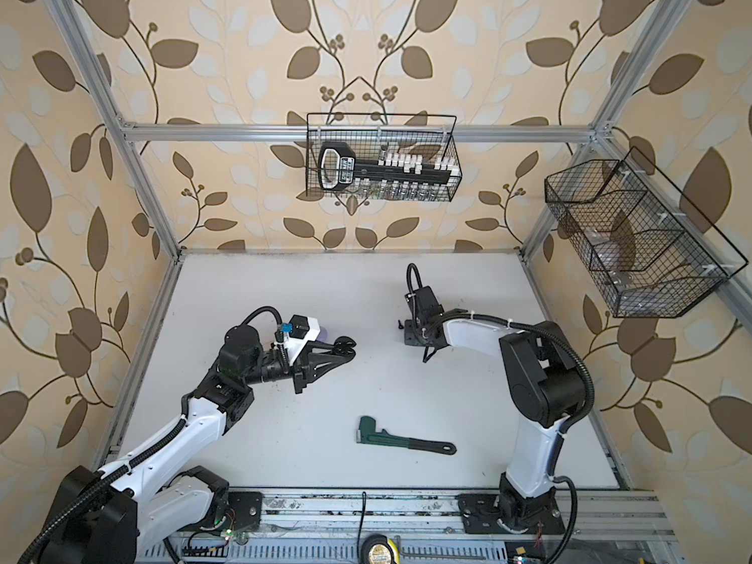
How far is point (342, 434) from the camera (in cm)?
84.6
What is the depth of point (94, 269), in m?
0.86
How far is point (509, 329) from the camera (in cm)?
58.7
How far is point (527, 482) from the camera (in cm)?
62.4
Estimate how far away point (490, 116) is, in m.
0.92
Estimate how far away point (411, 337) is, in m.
0.93
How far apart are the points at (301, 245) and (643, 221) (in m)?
0.88
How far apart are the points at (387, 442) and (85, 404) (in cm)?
69.0
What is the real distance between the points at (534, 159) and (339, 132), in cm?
53.9
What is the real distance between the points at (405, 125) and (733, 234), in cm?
65.6
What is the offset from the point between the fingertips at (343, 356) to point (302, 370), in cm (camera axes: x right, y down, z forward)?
-7.4, 1.3, -6.3
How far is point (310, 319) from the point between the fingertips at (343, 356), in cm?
12.2
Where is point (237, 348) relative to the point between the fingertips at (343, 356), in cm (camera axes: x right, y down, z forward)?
-17.6, -3.3, -11.1
